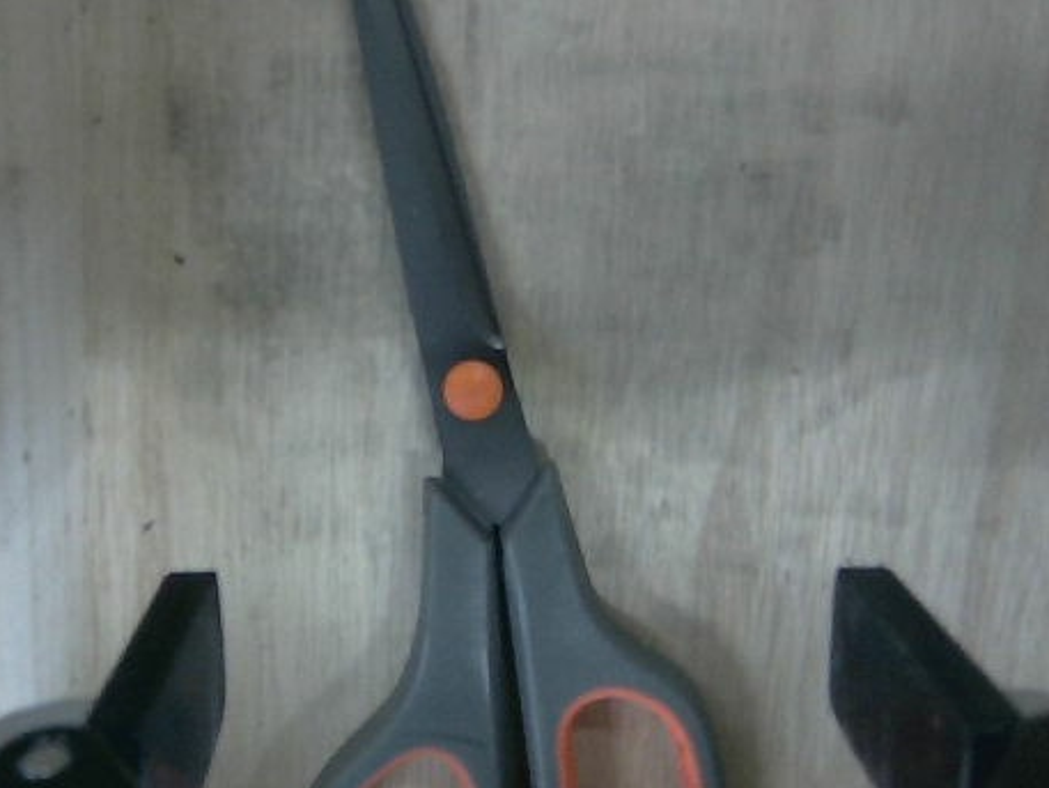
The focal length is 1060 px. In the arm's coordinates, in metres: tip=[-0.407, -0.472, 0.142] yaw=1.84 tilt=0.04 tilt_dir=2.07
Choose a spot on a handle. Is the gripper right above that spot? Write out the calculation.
Handle: pixel (581, 660)
Going straight down, the gripper lands at: (510, 639)
Offset right in the image ≈ 0.011 m
Offset up in the image ≈ -0.004 m
Image right, in the arm's axes = (cos(yaw), sin(yaw)) = (cos(1.84), sin(1.84)) = (-0.266, 0.964)
Image up, in the arm's axes = (-sin(yaw), cos(yaw)) = (-0.964, -0.266)
Move = offset right × image right + offset up × image up = 0.011 × (-0.266, 0.964) + (-0.004) × (-0.964, -0.266) = (0.001, 0.012) m
Goal = tip + move = (-0.407, -0.472) + (0.001, 0.012) = (-0.406, -0.460) m
Length of the move = √(0.001² + 0.012²) = 0.012 m
Lined up (within 0.02 m)? 0.012 < 0.02, so yes
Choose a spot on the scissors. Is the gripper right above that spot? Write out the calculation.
Scissors: pixel (519, 646)
Going straight down, the gripper lands at: (510, 639)
Offset right in the image ≈ 0.002 m
Offset up in the image ≈ -0.001 m
Image right, in the arm's axes = (cos(yaw), sin(yaw)) = (cos(1.84), sin(1.84)) = (-0.266, 0.964)
Image up, in the arm's axes = (-sin(yaw), cos(yaw)) = (-0.964, -0.266)
Move = offset right × image right + offset up × image up = 0.002 × (-0.266, 0.964) + (-0.001) × (-0.964, -0.266) = (0.000, 0.002) m
Goal = tip + move = (-0.407, -0.472) + (0.000, 0.002) = (-0.407, -0.470) m
Length of the move = √(0.000² + 0.002²) = 0.002 m
Lined up (within 0.02 m)? 0.002 < 0.02, so yes
